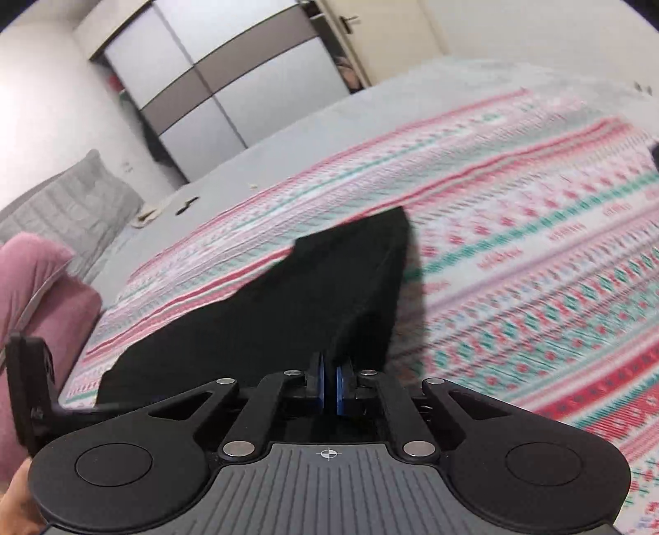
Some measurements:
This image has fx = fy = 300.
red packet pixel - can't see any red packet
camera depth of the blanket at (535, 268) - 0.2 m
